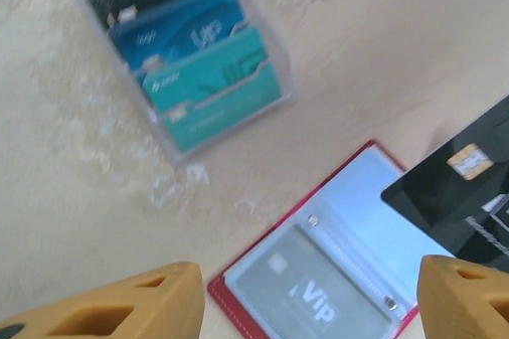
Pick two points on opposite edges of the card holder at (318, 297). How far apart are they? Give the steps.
Real size ~ 10.2 cm
Opposite edges: (288, 214), (395, 337)
Size in the image = sqrt((395 - 288)**2 + (337 - 214)**2) = 163 px
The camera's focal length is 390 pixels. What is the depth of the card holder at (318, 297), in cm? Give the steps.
Depth = focal length * real size / size in the image = 390 * 10.2 / 163 = 24.4 cm
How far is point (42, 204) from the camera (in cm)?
25.4
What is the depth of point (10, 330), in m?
0.063
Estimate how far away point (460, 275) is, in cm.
8.0
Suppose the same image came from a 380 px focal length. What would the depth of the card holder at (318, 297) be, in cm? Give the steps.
Depth = focal length * real size / size in the image = 380 * 10.2 / 163 = 23.8 cm
